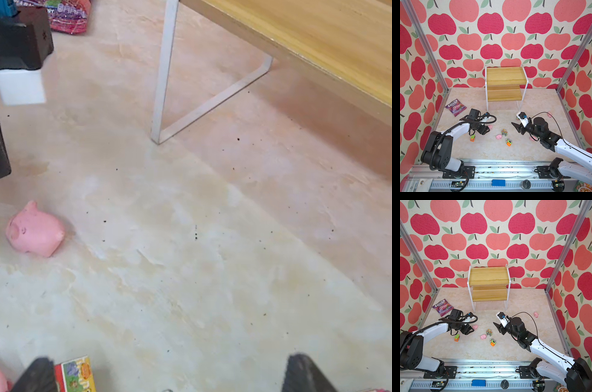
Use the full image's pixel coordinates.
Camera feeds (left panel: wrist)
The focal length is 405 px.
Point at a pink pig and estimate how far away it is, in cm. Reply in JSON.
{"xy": [35, 229], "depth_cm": 32.2}
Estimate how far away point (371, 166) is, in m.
0.436
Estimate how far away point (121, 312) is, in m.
0.303
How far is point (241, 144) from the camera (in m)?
0.438
